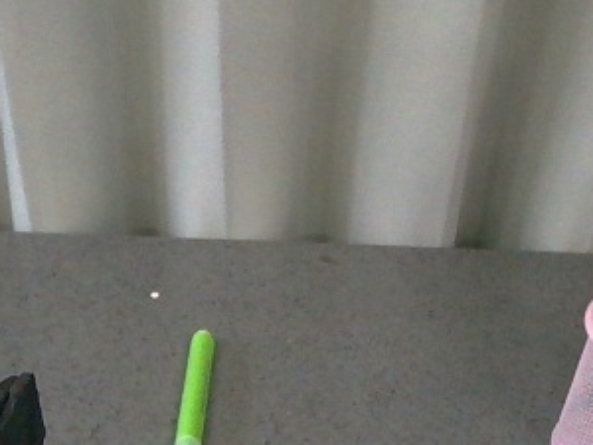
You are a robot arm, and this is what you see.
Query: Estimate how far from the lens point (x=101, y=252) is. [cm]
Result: ~63.2 cm
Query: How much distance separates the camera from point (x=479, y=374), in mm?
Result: ~525 mm
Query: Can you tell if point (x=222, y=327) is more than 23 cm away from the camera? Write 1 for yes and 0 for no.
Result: 1
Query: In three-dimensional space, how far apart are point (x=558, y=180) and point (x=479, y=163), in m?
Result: ~0.064 m
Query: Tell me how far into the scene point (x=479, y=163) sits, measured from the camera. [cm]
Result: ~65.6 cm
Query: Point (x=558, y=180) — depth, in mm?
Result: ~644 mm
